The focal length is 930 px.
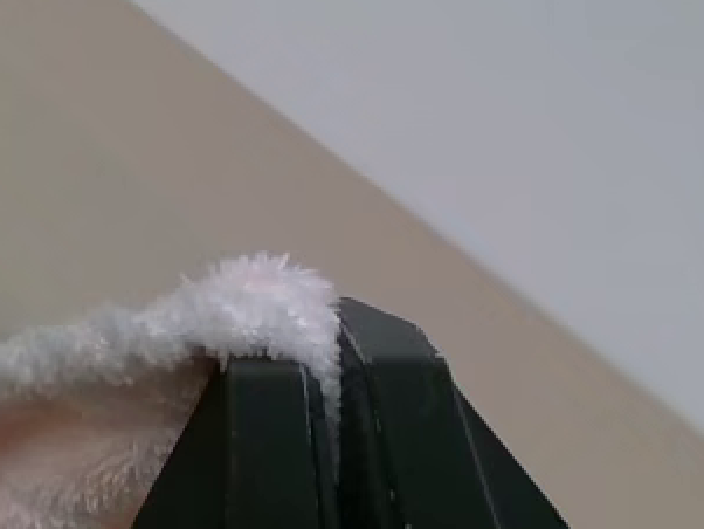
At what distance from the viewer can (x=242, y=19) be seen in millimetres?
679

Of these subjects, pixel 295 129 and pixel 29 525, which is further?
pixel 295 129

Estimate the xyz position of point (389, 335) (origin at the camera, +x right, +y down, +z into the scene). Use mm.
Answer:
(3, 6, 84)

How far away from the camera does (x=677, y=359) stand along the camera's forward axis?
59.1 cm

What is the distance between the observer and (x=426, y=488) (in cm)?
6.9

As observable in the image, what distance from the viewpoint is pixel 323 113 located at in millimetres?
664

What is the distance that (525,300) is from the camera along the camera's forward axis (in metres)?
0.634

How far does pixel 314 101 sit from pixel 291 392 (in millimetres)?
605

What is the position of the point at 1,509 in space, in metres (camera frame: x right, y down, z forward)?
(-0.035, 0.024, 0.087)

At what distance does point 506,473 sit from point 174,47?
691 mm

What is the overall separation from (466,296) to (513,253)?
42 mm

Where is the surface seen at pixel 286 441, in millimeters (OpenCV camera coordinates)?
(-5, 13, 70)

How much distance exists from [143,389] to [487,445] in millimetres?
31

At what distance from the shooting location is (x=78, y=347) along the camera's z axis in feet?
0.262

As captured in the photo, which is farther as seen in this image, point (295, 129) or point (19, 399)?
point (295, 129)

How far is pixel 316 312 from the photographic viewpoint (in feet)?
0.276

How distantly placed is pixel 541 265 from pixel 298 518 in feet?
1.855

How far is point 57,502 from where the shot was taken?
8.7 cm

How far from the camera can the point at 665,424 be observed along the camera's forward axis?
0.587m

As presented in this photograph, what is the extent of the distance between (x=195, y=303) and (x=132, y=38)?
704 mm
